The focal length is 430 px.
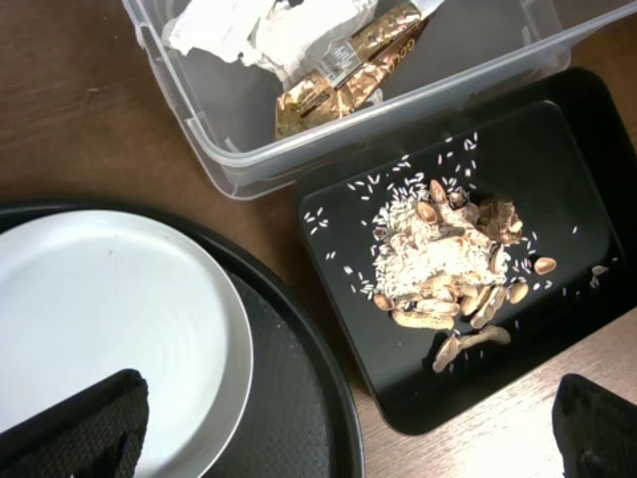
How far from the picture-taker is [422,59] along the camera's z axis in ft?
1.13

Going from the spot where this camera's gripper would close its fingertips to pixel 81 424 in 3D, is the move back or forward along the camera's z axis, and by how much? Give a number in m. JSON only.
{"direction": "back", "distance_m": 0.019}

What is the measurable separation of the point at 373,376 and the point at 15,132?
0.29 m

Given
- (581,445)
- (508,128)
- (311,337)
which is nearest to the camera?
(581,445)

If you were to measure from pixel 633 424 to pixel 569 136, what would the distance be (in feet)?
1.16

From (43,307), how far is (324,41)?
259 millimetres

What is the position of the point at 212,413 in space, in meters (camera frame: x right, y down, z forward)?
(-0.068, 0.114, 0.286)

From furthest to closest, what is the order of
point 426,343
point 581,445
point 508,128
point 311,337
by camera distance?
point 508,128 > point 426,343 > point 311,337 > point 581,445

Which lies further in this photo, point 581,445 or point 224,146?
point 224,146

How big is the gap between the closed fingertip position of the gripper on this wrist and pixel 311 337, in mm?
196

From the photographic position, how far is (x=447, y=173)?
33.4 centimetres

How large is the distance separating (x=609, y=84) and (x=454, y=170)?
7.25 inches

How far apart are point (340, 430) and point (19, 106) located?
304 millimetres

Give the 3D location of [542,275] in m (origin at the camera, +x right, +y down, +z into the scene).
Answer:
(0.182, 0.030, 0.337)

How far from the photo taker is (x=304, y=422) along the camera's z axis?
0.30m

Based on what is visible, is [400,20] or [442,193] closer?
[400,20]

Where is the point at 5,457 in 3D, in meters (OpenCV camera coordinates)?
(-0.043, 0.030, 0.062)

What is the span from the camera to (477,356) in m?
0.32

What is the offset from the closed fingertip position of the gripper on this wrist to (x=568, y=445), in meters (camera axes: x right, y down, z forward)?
(0.045, 0.008, -0.009)

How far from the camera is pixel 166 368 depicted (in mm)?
287

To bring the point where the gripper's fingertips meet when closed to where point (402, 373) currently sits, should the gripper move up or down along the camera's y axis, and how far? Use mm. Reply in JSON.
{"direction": "down", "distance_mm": 64}

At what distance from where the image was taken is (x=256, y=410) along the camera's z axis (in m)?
0.29

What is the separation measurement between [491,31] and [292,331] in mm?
298

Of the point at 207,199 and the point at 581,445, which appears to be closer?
the point at 581,445

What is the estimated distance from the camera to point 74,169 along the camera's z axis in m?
0.30

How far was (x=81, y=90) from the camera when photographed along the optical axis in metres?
0.30

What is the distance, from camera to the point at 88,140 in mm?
301
